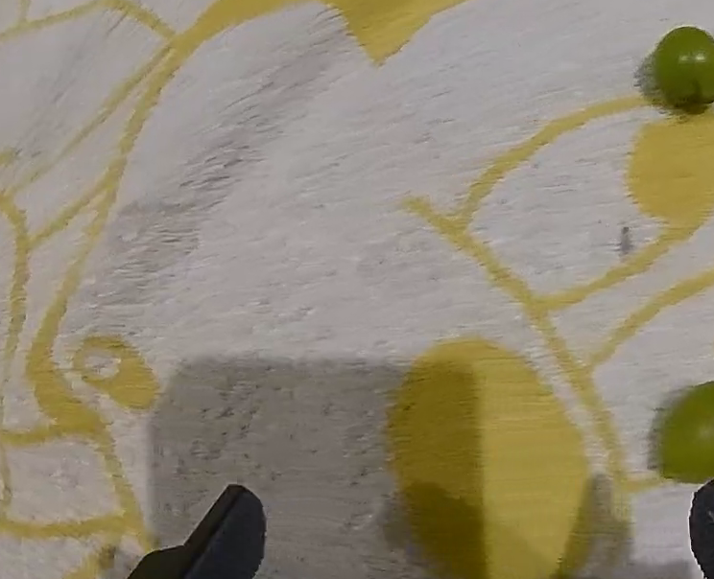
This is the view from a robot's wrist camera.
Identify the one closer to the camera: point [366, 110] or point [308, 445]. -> Point [308, 445]
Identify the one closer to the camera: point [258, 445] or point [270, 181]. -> Point [258, 445]
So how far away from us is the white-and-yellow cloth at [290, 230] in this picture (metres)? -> 0.184 m
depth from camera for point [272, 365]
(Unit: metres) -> 0.172 m
